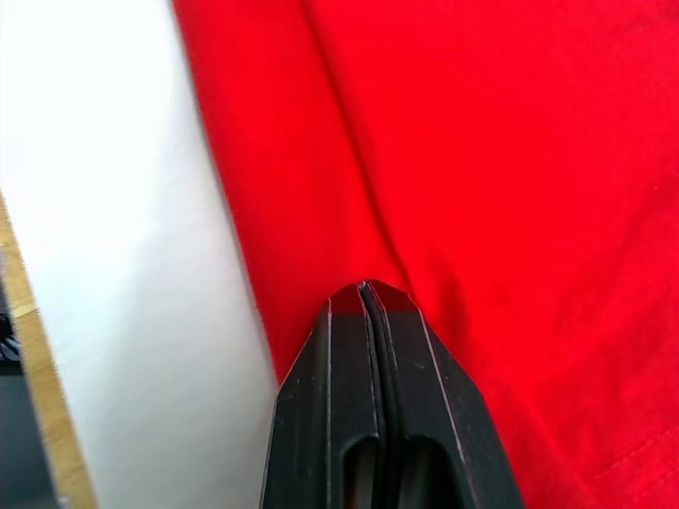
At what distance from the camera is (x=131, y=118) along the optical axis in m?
0.11

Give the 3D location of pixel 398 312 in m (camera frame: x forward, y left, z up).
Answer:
(0.076, -0.011, -0.011)

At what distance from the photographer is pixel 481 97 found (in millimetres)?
122

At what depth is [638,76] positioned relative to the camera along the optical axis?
14.0 cm

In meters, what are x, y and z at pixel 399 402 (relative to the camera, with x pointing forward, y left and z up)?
(0.059, -0.008, -0.021)

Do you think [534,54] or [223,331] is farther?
[534,54]

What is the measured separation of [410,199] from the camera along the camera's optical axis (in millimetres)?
105

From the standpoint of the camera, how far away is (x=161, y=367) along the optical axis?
0.09m

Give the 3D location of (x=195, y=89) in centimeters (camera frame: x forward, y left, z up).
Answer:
(11.4, 4.0, 4.5)

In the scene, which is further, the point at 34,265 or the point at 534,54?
the point at 534,54

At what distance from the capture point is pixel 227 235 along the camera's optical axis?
10.2 cm

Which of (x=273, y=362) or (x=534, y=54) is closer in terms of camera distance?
(x=273, y=362)

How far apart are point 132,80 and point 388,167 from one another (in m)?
0.08

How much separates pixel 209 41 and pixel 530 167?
0.322 feet

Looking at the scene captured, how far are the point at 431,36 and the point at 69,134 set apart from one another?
0.347 ft

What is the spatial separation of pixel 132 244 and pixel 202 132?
0.04 m

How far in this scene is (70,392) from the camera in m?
0.09

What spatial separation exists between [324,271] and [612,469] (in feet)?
0.25

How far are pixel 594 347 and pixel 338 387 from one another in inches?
2.93

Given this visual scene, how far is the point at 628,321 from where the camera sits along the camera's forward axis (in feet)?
0.35

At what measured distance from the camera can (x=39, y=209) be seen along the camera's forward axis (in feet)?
0.33
